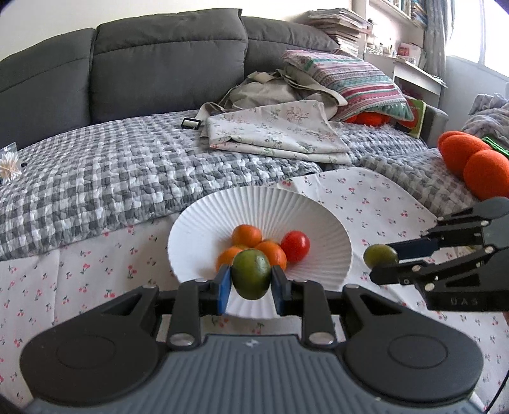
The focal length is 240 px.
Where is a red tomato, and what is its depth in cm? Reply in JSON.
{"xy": [296, 245], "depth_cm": 25.9}
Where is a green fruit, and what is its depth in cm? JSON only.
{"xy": [251, 266], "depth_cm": 14.1}
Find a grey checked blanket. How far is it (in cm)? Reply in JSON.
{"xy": [87, 182], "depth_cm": 31.0}
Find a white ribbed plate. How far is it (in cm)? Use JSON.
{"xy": [202, 230], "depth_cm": 29.3}
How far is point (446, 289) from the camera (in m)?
0.106
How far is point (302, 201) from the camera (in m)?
0.333
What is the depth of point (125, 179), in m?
0.329
